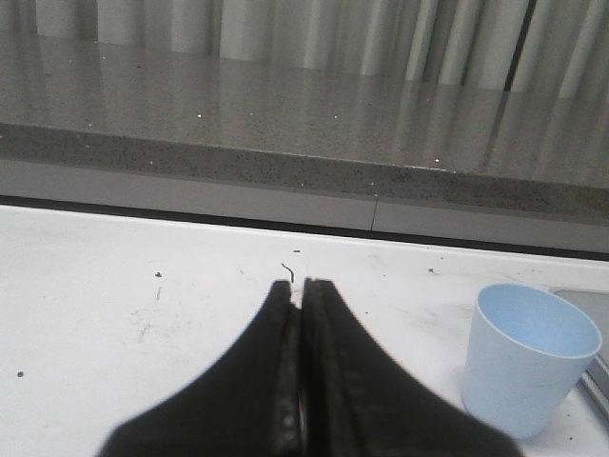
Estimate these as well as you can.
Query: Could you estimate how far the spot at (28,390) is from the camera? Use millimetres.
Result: 308mm
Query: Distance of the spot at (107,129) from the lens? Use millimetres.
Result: 517mm
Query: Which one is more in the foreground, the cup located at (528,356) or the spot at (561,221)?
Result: the cup located at (528,356)
